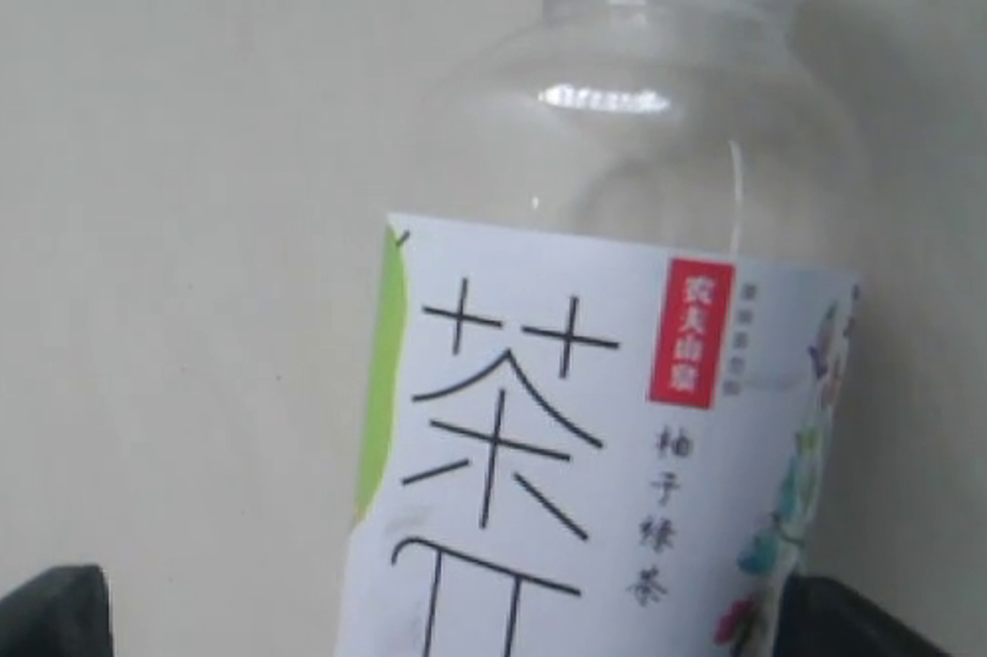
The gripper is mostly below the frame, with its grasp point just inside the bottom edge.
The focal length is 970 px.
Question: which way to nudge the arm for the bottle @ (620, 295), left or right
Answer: Right

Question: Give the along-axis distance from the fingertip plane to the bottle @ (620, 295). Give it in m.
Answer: 0.007 metres

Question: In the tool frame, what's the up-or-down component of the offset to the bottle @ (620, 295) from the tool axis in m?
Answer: Up: 0.042 metres

